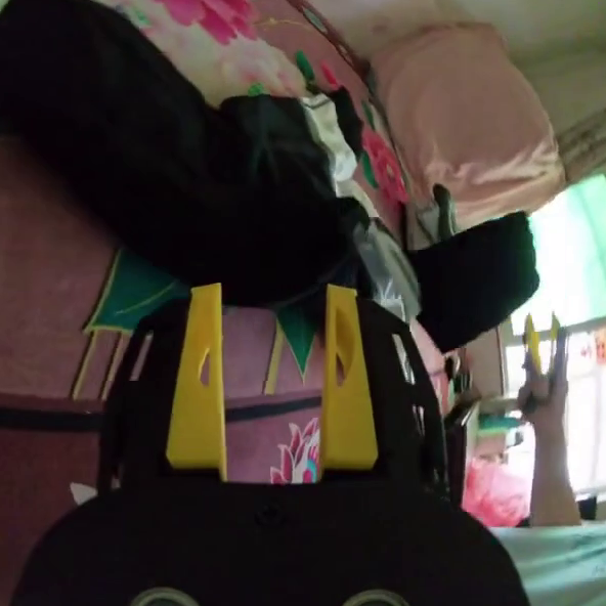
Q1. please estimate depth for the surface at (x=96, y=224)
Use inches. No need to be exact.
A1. Approximately 9 in

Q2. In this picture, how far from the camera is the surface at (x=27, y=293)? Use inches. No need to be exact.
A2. Approximately 7 in

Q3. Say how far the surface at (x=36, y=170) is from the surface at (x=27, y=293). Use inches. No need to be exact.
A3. Approximately 5 in

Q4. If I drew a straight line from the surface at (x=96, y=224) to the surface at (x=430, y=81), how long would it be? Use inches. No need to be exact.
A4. Approximately 77 in

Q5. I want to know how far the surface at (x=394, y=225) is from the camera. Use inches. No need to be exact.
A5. Approximately 43 in

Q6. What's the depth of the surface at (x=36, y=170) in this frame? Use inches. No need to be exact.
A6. Approximately 7 in

